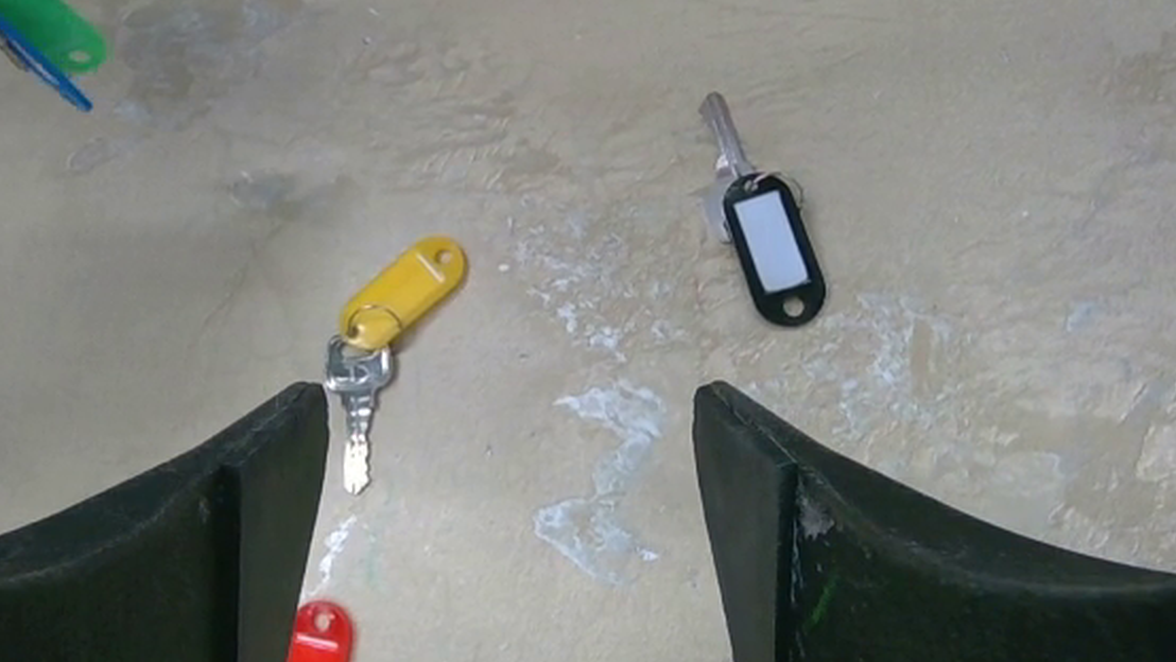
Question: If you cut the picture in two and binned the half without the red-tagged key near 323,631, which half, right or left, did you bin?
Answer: right

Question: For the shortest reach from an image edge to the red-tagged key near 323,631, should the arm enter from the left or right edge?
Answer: left

